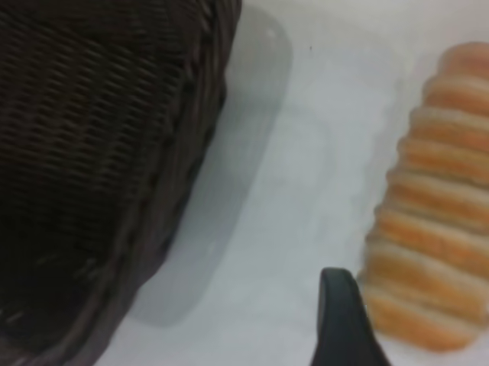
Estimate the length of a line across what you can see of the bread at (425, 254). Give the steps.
Physical span ≈ 12.2 cm
Edge pixels: (425, 85), (425, 347)
Span in pixels = 347 − 85 = 262 px
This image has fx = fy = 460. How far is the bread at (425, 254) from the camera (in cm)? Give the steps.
Depth = focal length × physical span / span in pixels = 460 × 12.2 / 262 = 21.4 cm
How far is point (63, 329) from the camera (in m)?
0.196
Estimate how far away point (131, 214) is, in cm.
19.2
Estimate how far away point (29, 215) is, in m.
0.304
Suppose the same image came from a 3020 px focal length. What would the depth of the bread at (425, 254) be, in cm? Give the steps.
Depth = focal length × physical span / span in pixels = 3020 × 12.2 / 262 = 140.6 cm
